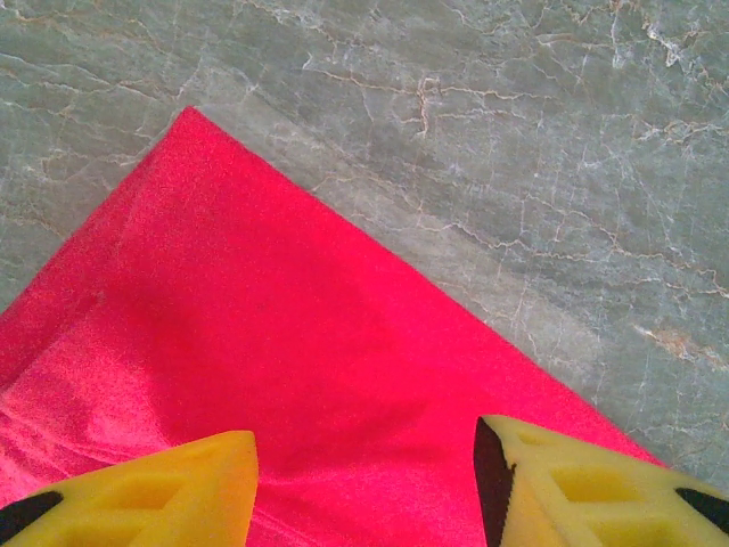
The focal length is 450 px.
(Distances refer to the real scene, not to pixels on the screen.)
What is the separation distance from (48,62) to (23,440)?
12.0cm

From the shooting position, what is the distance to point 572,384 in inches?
7.62

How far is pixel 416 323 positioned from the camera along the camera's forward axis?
17.4cm

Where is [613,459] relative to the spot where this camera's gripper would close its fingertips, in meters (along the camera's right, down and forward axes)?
(0.039, -0.005, -0.023)

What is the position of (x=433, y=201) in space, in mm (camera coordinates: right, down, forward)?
(29, -28, 172)

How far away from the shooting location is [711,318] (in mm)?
203

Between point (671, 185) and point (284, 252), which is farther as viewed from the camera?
point (671, 185)

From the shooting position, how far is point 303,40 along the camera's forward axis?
0.157 meters

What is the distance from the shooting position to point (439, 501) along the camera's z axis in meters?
0.181

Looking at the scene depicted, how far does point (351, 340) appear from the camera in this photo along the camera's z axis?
16.9cm

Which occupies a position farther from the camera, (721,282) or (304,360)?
(721,282)

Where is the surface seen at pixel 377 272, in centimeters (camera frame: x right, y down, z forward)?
(0.7, -0.1, 17.0)

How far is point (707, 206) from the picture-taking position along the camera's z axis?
195 millimetres

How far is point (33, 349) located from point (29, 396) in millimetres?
23

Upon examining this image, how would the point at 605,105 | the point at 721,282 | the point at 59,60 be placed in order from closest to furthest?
the point at 59,60 < the point at 605,105 < the point at 721,282

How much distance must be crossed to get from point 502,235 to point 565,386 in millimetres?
73

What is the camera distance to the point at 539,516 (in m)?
0.061

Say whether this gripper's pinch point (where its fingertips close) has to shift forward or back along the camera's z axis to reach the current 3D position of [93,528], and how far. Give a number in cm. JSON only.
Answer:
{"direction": "back", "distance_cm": 3.5}

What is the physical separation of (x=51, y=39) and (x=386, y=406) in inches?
6.73

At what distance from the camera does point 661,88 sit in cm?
18.4

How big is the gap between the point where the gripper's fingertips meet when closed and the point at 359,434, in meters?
0.083

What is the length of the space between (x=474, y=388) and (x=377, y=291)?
5.8cm

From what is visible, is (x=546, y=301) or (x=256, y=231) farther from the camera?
(x=546, y=301)

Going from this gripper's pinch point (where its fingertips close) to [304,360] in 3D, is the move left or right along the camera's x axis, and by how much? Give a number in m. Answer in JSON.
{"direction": "left", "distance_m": 0.021}

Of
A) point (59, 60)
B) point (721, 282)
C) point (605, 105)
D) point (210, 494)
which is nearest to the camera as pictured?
point (210, 494)

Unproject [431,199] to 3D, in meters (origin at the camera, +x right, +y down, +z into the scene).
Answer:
(0.028, -0.029, 0.172)

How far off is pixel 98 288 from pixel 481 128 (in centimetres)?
14.8
